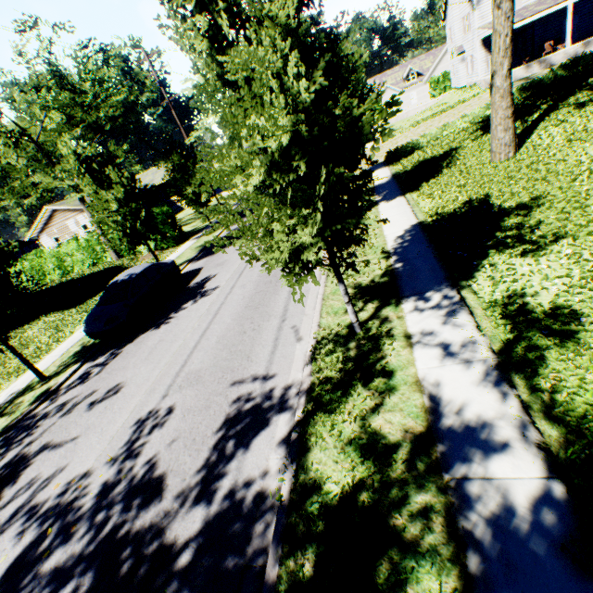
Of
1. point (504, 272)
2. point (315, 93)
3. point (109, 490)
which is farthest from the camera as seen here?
point (504, 272)

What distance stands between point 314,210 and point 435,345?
3.24 m

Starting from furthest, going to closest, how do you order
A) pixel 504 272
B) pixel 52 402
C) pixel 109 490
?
pixel 52 402 → pixel 504 272 → pixel 109 490

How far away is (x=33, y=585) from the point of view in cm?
434

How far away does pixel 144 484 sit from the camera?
5.15 m

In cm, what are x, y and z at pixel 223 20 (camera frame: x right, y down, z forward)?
(-86, -325, 349)

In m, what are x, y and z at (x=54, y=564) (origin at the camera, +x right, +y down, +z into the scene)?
(-3.67, 4.06, 4.49)

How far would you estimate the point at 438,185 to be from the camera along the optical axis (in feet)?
40.3

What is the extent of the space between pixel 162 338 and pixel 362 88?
452 inches

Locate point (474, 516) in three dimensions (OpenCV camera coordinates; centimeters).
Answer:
(187, 231, 311)

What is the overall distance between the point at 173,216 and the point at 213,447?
2182 centimetres

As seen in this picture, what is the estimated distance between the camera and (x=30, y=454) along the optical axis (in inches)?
280

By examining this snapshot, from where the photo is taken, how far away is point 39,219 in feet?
114

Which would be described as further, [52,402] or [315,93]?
[52,402]

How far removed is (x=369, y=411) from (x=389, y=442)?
58 cm

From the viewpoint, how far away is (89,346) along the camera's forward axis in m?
11.6

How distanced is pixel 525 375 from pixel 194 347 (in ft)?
25.0

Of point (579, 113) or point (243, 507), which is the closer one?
point (243, 507)

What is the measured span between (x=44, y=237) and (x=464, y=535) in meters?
48.1

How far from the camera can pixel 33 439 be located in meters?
7.59

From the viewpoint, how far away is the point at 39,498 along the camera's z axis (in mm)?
5758

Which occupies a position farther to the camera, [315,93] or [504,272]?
[504,272]

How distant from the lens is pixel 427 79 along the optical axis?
60812 mm
